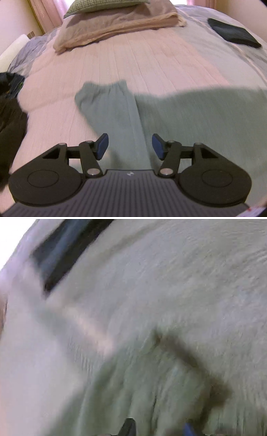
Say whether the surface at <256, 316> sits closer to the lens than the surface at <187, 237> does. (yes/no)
yes

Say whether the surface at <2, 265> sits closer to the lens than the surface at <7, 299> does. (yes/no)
no

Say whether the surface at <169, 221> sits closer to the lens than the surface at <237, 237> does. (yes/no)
no

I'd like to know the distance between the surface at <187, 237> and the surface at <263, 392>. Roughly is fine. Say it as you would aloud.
nine inches

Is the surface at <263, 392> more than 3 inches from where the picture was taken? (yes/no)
yes

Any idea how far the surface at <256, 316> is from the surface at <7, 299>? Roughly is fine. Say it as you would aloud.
thirty inches

